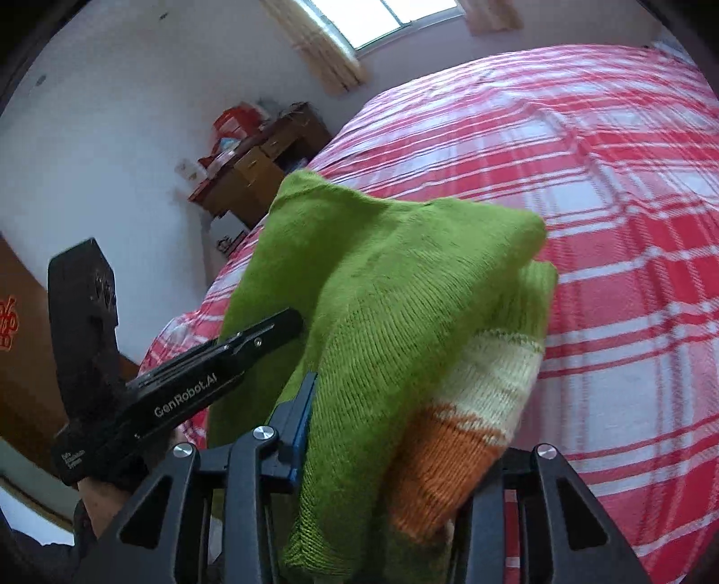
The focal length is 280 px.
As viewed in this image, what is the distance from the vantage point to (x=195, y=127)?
1638 mm

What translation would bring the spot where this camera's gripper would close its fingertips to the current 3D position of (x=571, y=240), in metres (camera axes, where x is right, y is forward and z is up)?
(0.148, 0.021, 0.085)

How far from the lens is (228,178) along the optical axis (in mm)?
1486

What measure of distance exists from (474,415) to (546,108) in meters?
0.443

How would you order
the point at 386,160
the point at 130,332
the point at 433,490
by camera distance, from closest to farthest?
1. the point at 433,490
2. the point at 386,160
3. the point at 130,332

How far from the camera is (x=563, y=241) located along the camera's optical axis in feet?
0.505

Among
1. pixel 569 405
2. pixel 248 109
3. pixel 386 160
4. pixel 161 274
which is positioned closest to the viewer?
pixel 569 405

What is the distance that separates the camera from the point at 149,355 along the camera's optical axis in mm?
522

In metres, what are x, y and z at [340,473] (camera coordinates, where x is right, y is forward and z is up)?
(-0.006, 0.067, -0.046)

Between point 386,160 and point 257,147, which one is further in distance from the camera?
point 257,147

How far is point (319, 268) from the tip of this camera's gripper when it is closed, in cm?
7.7

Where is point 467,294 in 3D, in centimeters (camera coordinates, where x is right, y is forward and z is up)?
(3.1, 7.6, 0.4)

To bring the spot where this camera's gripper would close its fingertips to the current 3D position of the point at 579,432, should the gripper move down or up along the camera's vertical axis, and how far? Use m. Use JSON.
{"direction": "down", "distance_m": 0.025}

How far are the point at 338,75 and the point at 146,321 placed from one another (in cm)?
229.5

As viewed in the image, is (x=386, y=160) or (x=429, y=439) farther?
(x=386, y=160)

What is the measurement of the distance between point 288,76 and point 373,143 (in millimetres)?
2199

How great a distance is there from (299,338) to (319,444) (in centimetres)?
9.4

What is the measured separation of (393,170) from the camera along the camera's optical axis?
36.9cm

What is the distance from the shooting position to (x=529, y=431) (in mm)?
111

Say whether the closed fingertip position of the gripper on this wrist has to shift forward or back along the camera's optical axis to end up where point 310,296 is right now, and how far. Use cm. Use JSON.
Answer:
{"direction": "forward", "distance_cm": 3.9}

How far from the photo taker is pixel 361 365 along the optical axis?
0.079 metres

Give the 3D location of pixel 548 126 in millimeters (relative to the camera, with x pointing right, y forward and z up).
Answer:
(239, 232, 233)

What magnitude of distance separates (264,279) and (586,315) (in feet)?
0.660

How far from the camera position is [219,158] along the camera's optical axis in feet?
4.548

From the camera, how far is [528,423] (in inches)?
4.47

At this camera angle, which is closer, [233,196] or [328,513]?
[328,513]

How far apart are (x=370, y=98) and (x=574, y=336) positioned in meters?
2.434
